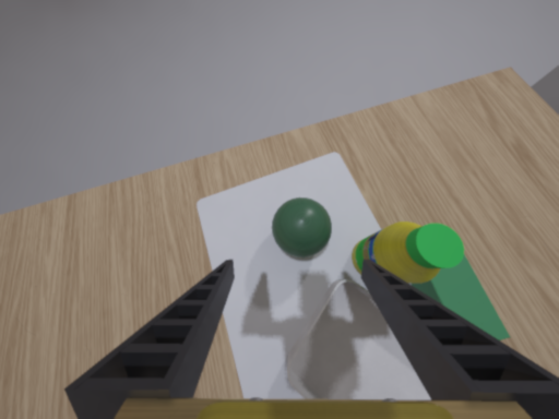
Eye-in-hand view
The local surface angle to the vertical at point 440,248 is 90 deg.
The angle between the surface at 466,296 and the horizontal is 0 deg.
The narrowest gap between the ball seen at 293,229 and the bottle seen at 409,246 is 3.4cm.
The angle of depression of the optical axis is 71 deg.
